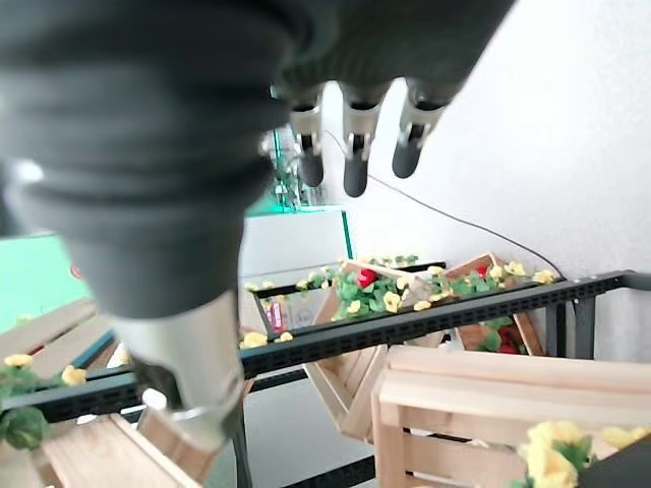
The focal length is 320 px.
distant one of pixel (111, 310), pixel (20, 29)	Pixel (111, 310).
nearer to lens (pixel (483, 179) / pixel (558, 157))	Pixel (558, 157).
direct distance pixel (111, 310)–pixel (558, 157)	1.101 meters.
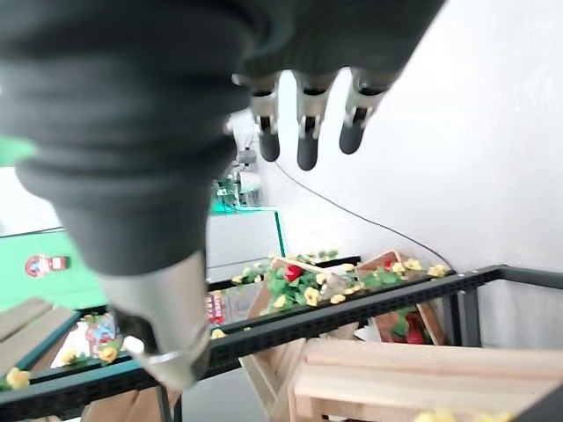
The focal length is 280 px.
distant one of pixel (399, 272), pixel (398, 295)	Pixel (399, 272).
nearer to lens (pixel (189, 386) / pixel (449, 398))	Pixel (189, 386).
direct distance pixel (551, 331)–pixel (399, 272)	0.375 meters.
